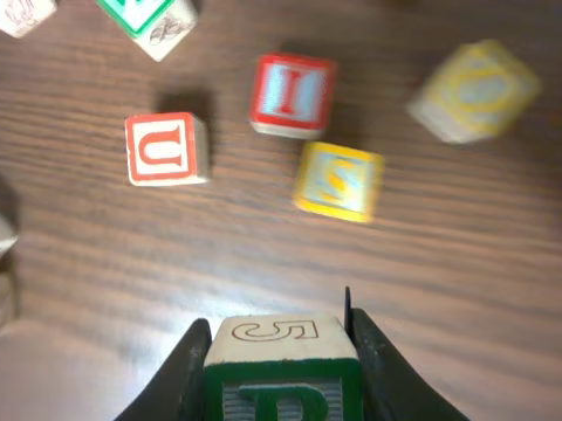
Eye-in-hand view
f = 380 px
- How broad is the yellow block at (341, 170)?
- 3.5 cm
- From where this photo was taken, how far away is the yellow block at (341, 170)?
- 16.5 cm
